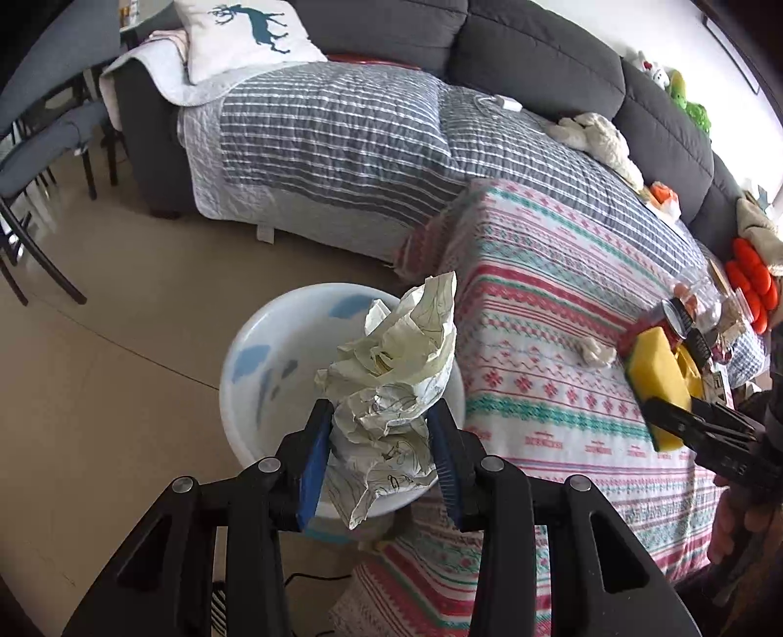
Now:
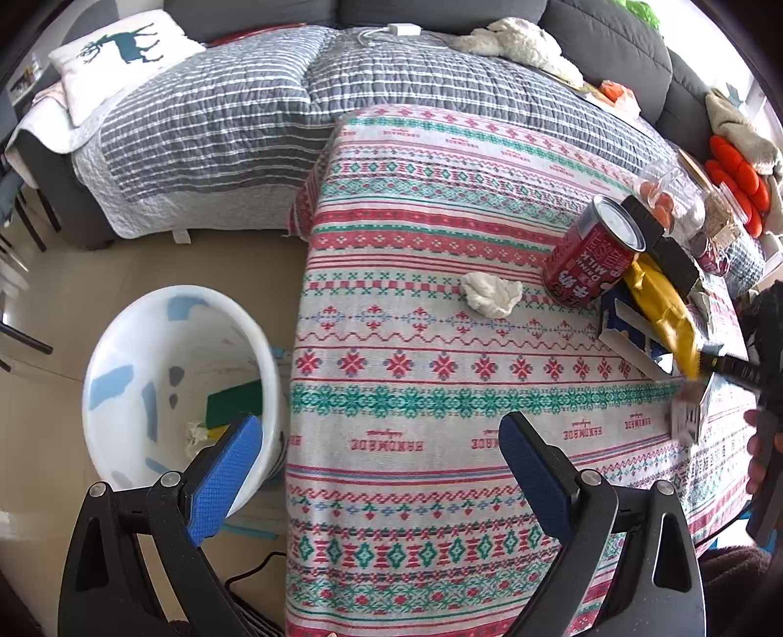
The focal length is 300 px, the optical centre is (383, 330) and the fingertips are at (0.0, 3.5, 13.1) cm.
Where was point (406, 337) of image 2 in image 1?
[553, 372]
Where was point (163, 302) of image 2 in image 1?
[340, 297]
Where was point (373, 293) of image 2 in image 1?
[532, 338]
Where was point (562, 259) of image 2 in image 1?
[634, 337]
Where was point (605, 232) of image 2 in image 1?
[667, 324]
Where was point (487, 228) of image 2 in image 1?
[587, 306]
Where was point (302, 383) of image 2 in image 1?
[489, 393]
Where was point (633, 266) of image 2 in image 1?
[676, 346]
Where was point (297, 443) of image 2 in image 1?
[487, 437]
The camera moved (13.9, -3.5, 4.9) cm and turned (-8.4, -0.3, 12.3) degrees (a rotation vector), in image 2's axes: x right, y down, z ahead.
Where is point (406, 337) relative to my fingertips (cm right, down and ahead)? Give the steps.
In image 1: (553, 372)
Lens distortion: too large to triangulate
Depth ≈ 18.7 cm
Right of the camera = (x - centre x) × depth / focal length = (406 - 383) × 18.7 / 300 = 1.4 cm
Down from the camera = (y - centre y) × depth / focal length = (337 - 330) × 18.7 / 300 = 0.4 cm
Offset = (right, down, depth) - fingertips = (1.4, 0.4, 18.7) - (0.0, 3.5, 13.1) = (1.4, -3.1, 5.6) cm
Would closing now pinch that exact spot? no
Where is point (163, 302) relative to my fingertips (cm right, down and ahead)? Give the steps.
In image 1: (340, 297)
Lens distortion: too large to triangulate
Depth ≈ 20.0 cm
Right of the camera ≈ -18.3 cm
Down from the camera ≈ -2.3 cm
Offset = (right, down, depth) - fingertips = (-18.3, -2.3, 20.0) - (0.0, 3.5, 13.1) = (-18.3, -5.8, 6.9) cm
Would closing now pinch that exact spot? no
